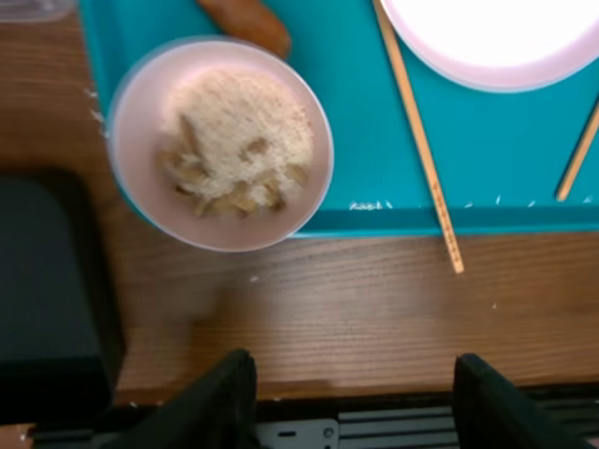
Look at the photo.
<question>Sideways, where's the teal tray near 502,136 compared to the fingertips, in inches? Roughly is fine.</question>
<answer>Right: 4 in.</answer>
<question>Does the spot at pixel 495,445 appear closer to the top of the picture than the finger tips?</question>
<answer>No.</answer>
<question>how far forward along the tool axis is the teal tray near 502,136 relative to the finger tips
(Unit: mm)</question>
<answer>Approximately 220 mm.</answer>
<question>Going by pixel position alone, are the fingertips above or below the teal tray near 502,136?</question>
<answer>Below.</answer>
